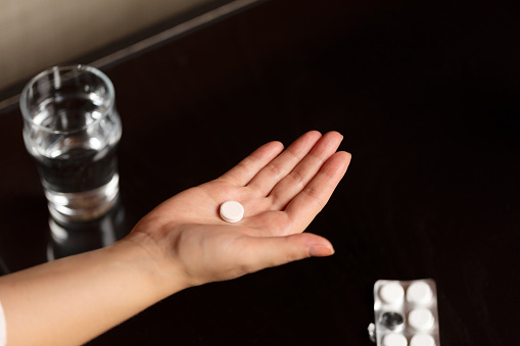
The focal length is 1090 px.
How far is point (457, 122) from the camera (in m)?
0.94
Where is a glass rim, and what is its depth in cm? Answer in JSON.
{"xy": [69, 68], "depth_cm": 85.5}
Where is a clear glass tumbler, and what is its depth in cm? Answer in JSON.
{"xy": [73, 139], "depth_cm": 85.6}
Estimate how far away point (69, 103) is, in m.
0.90
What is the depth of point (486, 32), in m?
1.02
